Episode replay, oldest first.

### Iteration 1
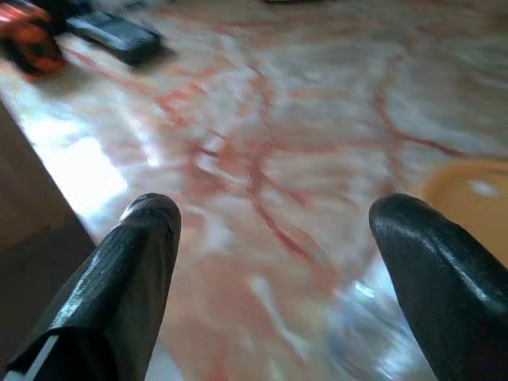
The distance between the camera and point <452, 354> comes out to 67 mm.
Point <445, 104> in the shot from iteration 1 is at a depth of 418 mm.

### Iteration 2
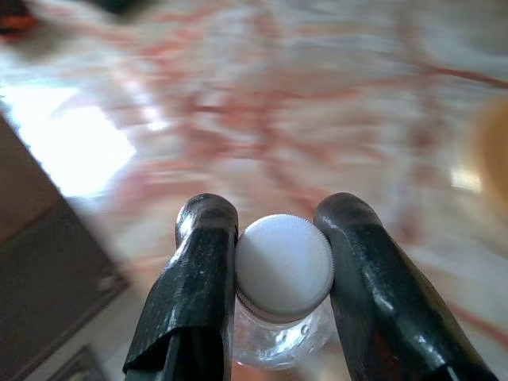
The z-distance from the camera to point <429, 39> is 348 mm.
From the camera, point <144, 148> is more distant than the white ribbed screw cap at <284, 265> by 241 mm.
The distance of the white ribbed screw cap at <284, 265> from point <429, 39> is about 370 mm.
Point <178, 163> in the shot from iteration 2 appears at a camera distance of 304 mm.
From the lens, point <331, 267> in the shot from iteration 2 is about 83 mm away.

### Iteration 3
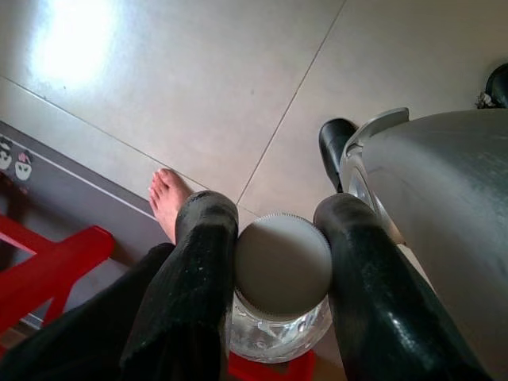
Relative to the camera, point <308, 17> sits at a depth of 530 mm.
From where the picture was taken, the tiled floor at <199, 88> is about 596 mm away.
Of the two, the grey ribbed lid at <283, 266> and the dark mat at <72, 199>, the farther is the dark mat.
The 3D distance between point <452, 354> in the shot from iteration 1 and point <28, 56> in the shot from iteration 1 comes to 676 mm.
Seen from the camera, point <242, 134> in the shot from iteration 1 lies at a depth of 406 mm.
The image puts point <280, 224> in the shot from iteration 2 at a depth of 89 mm.
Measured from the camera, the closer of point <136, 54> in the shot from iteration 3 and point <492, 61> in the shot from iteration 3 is point <492, 61> in the shot from iteration 3.
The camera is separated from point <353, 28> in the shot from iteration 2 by 378 mm.
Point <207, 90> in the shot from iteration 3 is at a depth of 595 mm.
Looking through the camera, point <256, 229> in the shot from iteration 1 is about 313 mm away.
